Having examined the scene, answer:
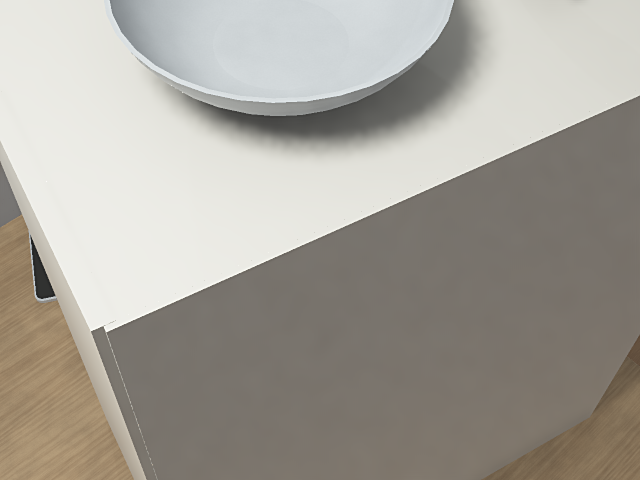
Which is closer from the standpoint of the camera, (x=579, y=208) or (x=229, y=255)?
(x=229, y=255)

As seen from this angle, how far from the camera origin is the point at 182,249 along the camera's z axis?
431 millimetres

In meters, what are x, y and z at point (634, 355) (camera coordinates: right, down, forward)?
(0.653, 0.240, 1.838)

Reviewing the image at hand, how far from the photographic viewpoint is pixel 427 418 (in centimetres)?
72.5

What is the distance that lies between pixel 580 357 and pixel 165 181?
50.6 cm

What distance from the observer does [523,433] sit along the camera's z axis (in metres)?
0.919

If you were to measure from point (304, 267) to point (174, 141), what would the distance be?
99 millimetres

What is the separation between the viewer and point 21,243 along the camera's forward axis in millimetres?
1152

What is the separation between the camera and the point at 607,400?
1.032 metres

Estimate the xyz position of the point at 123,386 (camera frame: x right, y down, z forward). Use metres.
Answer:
(-0.100, 0.075, 0.452)

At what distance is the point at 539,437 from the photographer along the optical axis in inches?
38.08

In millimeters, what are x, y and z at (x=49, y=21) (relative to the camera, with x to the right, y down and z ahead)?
(-161, -130, 529)

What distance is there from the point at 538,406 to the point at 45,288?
0.611 m

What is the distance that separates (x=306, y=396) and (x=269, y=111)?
21.2 centimetres

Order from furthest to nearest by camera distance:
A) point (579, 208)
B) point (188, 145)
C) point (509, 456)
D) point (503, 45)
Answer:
point (509, 456) > point (579, 208) > point (503, 45) > point (188, 145)

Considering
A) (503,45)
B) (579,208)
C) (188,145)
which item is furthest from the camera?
(579,208)

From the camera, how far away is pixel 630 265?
2.310 feet

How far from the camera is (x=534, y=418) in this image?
0.898 metres

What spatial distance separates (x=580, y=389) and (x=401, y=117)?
0.524 m

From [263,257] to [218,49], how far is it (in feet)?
0.482

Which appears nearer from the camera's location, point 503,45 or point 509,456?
point 503,45

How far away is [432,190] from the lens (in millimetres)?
459
